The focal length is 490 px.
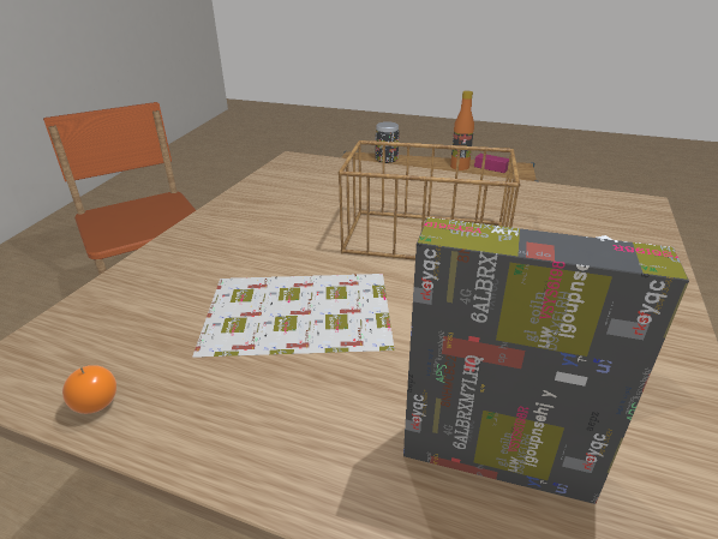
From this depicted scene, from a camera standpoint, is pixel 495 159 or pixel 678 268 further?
pixel 495 159

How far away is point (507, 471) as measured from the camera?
1.763 ft

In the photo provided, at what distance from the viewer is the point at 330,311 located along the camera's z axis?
2.669 feet

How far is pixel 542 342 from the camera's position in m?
0.44

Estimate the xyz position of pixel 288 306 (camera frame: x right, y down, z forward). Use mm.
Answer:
(-117, 62, 826)

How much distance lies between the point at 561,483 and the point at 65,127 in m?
2.05

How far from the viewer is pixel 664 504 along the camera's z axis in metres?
0.52

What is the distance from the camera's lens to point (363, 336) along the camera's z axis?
75.9cm

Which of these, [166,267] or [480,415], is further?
[166,267]

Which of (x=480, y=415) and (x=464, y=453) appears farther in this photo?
(x=464, y=453)

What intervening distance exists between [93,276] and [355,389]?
88.72 inches

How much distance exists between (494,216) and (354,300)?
44.1 centimetres

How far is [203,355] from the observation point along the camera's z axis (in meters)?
0.72

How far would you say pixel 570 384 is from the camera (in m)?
0.45

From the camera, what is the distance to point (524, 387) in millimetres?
471

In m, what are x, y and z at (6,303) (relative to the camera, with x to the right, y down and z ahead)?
(-1.641, 0.157, 2.293)

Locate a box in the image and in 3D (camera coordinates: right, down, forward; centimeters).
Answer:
(532, 351), at (15.6, 7.4, 44.7)

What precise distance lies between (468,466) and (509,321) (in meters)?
0.21
